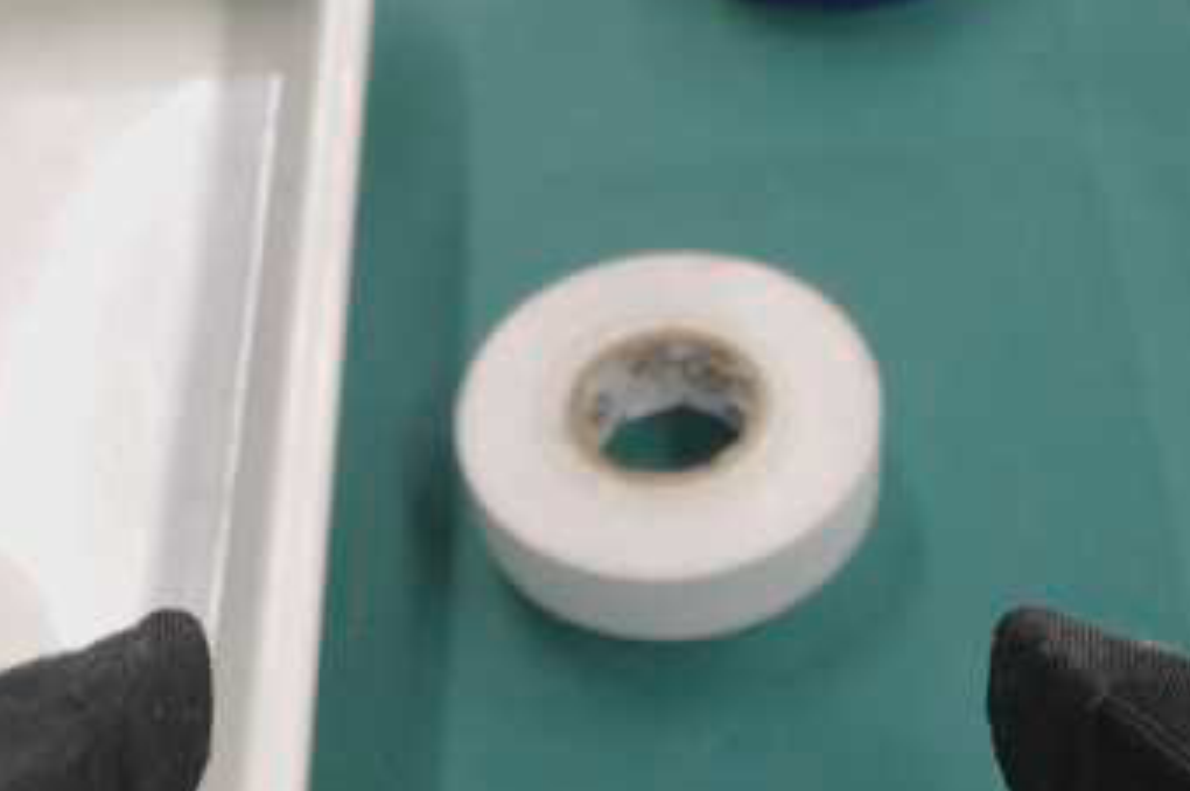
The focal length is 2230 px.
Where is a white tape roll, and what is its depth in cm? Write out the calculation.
Position in the image: (642, 547)
Edge pixels: (460, 446), (880, 446)
Apparent size = 880 - 460 = 420 px
Real size ≈ 7.4 cm
Depth = focal length × real size / apparent size = 2230 × 7.4 / 420 = 39.3 cm
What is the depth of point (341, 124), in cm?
41.9
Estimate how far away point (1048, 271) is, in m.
0.43
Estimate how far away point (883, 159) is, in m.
0.46
